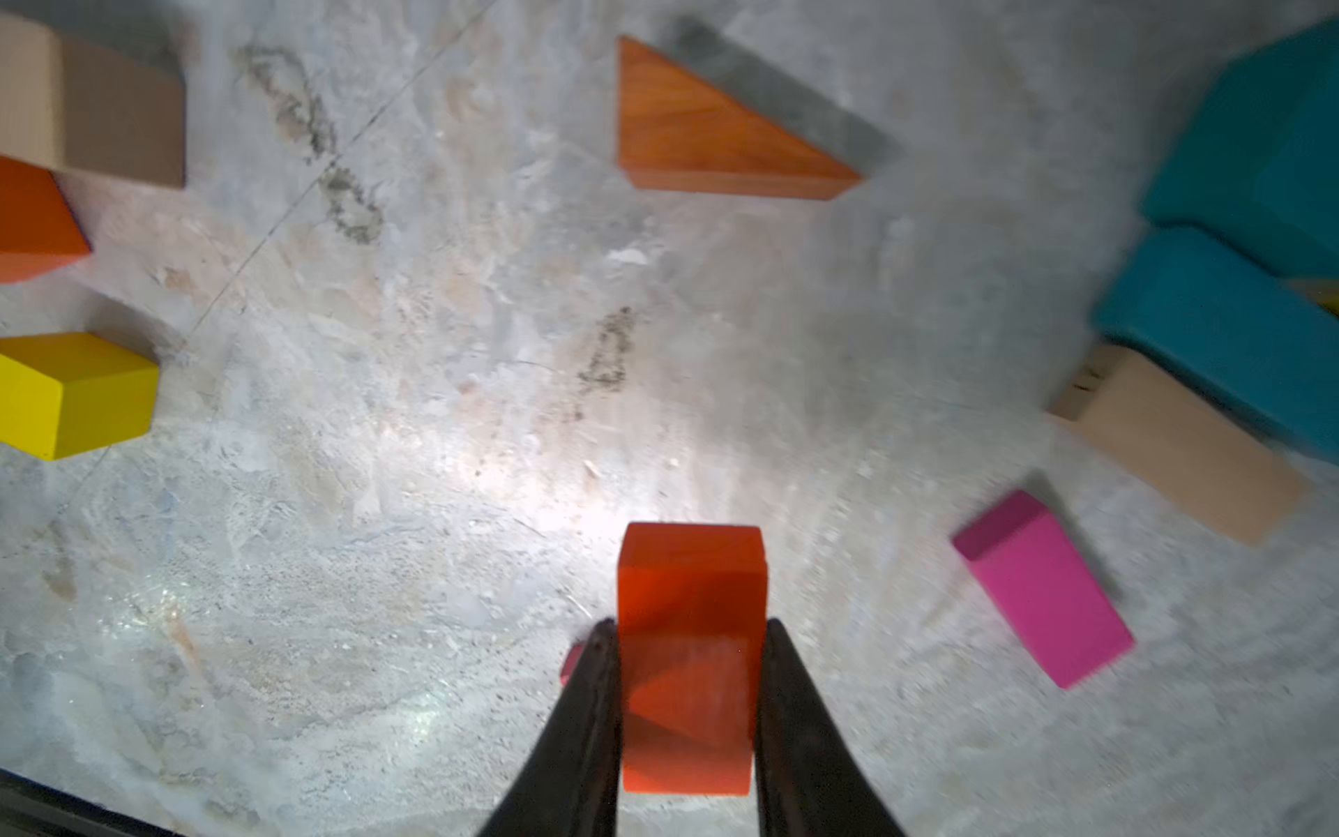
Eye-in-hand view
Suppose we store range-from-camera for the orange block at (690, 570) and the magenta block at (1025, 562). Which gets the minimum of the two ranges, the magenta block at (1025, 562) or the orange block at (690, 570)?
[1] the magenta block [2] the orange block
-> 2
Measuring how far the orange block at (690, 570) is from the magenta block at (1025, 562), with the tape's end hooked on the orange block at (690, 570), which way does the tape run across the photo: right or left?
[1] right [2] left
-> 1
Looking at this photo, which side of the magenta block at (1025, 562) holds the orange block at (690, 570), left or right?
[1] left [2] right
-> 1
